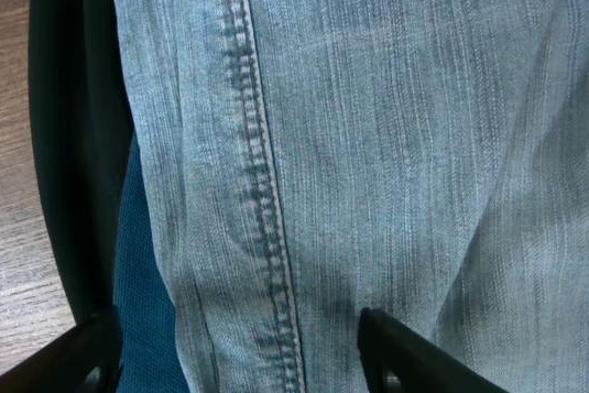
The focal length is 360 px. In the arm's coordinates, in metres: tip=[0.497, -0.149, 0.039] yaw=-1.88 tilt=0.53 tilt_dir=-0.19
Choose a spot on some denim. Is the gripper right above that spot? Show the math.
Denim: pixel (369, 129)
Where the gripper would land: (249, 315)
Gap right in the image ≈ 0.034 m
Gap up in the image ≈ 0.054 m
Image right, in the arm's axes = (cos(yaw), sin(yaw)) = (cos(-1.88), sin(-1.88)) = (-0.304, -0.953)
Image up, in the arm's axes = (-sin(yaw), cos(yaw)) = (0.953, -0.304)
Move = gap right × image right + gap up × image up = 0.034 × (-0.304, -0.953) + 0.054 × (0.953, -0.304) = (0.041, -0.049) m
Target = tip + move = (0.497, -0.149) + (0.041, -0.049) = (0.538, -0.198) m
Distance to move = √(0.041² + (-0.049)²) = 0.064 m
Lined up (within 0.02 m)? 0.064 ≥ 0.02, so no
